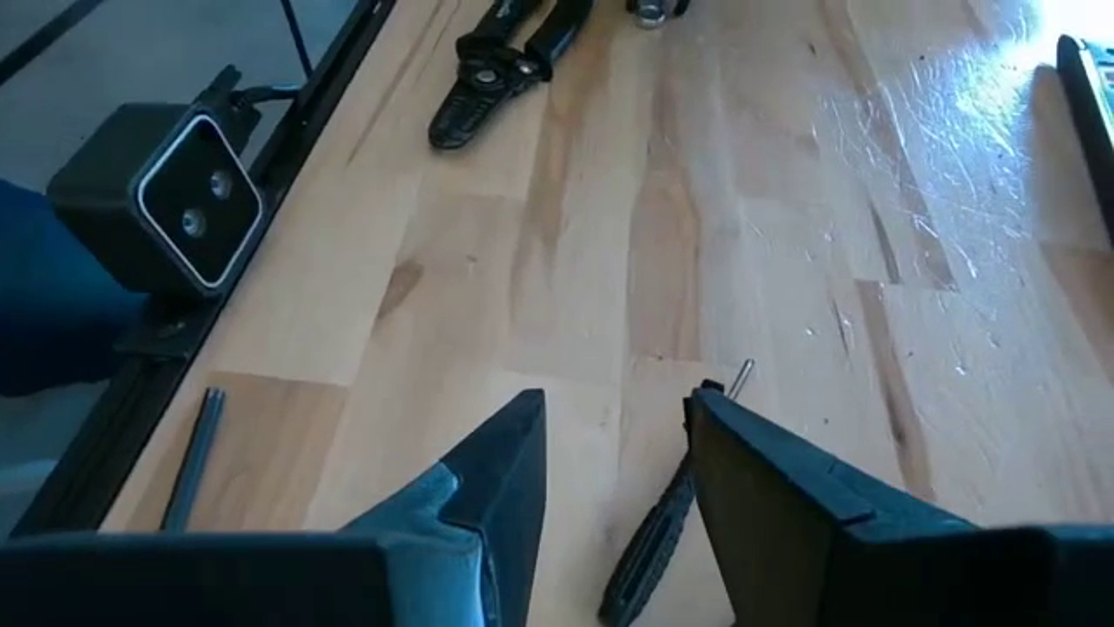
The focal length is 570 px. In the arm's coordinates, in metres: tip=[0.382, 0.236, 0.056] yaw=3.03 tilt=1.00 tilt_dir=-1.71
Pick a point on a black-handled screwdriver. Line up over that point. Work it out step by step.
Black-handled screwdriver: pixel (653, 533)
Going straight down, the gripper lands at: (595, 516)
Error right in the image ~ 0.016 m
Error up in the image ~ -0.006 m
Image right, in the arm's axes = (cos(yaw), sin(yaw)) = (cos(3.03), sin(3.03)) = (-0.994, 0.111)
Image up, in the arm's axes = (-sin(yaw), cos(yaw)) = (-0.111, -0.994)
Move = error right * image right + error up * image up = 0.016 * (-0.994, 0.111) + (-0.006) * (-0.111, -0.994) = (-0.015, 0.008) m
Goal = tip + move = (0.382, 0.236) + (-0.015, 0.008) = (0.367, 0.244) m
Length of the move = sqrt((-0.015)**2 + 0.008**2) = 0.017 m
Lined up already (within 0.02 m)? 0.017 < 0.02, so yes
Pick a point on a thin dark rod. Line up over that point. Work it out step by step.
Thin dark rod: pixel (192, 457)
Going straight down, the gripper lands at: (595, 516)
Error right in the image ~ -0.117 m
Error up in the image ~ 0.013 m
Image right, in the arm's axes = (cos(yaw), sin(yaw)) = (cos(3.03), sin(3.03)) = (-0.994, 0.111)
Image up, in the arm's axes = (-sin(yaw), cos(yaw)) = (-0.111, -0.994)
Move = error right * image right + error up * image up = -0.117 * (-0.994, 0.111) + 0.013 * (-0.111, -0.994) = (0.115, -0.026) m
Goal = tip + move = (0.382, 0.236) + (0.115, -0.026) = (0.497, 0.210) m
Length of the move = sqrt(0.115**2 + (-0.026)**2) = 0.118 m
Lined up already (within 0.02 m)? 0.118 >= 0.02, so no
